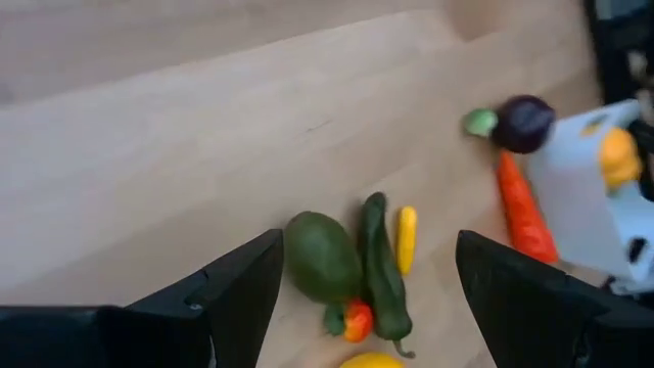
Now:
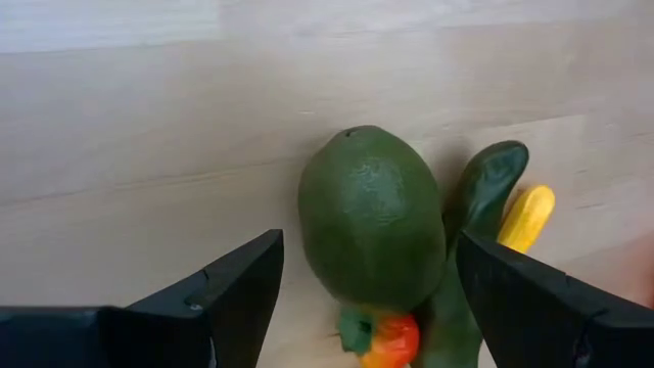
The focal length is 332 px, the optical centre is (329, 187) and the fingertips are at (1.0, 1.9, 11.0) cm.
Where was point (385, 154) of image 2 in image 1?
[314, 223]
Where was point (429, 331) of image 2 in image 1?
[375, 305]
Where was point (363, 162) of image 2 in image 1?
[304, 230]
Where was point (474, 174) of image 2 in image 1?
[364, 215]
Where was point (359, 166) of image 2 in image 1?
[303, 232]
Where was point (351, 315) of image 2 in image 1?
[331, 313]
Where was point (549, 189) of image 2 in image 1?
[410, 207]
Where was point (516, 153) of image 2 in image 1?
[379, 199]
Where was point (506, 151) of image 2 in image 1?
[374, 199]
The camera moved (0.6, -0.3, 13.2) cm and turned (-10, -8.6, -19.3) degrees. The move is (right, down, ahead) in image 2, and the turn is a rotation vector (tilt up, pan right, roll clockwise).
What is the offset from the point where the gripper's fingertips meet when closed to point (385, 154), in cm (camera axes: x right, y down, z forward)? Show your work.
In image 1: (314, 223)
Lens distortion: small
Corrected for the turn = (314, 223) rotated by (10, 8.6, 19.3) degrees = (362, 167)
Shift in x = 362 - 385 = -23 px
Pixels from centre = 362 - 329 = 33 px
Depth = (focal length * move right - pixels from centre * move ahead) / shift = (332 * 0.6 - 33 * 13.2) / (-23) = (199.2 - 435.6) / (-23) = -236.4 / (-23) = 10.3 cm
Right of the camera = (x - centre x) * depth / focal length = (385 - 329) * 10.3 / 332 = 1.7 cm
Down from the camera = (y - centre y) * depth / focal length = (154 - 187) * 10.3 / 332 = -1.0 cm
From the fingertips = (right, down, depth) - fingertips = (1.7, -1.0, 10.3) - (1.0, 1.9, 11.0) = (0.7, -2.9, -0.7) cm
Would the fingertips close on that exact spot? no
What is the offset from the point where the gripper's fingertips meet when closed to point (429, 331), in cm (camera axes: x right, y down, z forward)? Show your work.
In image 1: (375, 305)
Lens distortion: small
Corrected for the turn = (375, 305) rotated by (10, 8.6, 19.3) degrees = (391, 262)
Shift in y = 262 - 331 = -69 px
Pixels from centre = 262 - 187 = 75 px
Depth = (focal length * move down - pixels from centre * move ahead) / shift = (332 * (-0.3) - 75 * 13.2) / (-69) = (-99.6 - 990) / (-69) = -1089.6 / (-69) = 15.8 cm
Right of the camera = (x - centre x) * depth / focal length = (429 - 329) * 15.8 / 332 = 4.8 cm
Down from the camera = (y - centre y) * depth / focal length = (331 - 187) * 15.8 / 332 = 6.9 cm
From the fingertips = (right, down, depth) - fingertips = (4.8, 6.9, 15.8) - (1.0, 1.9, 11.0) = (3.8, 5.0, 4.8) cm
Would the fingertips close on that exact spot? no
